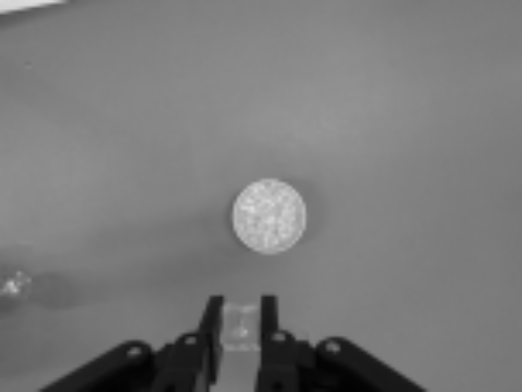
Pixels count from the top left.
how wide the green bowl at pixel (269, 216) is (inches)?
5.3 inches
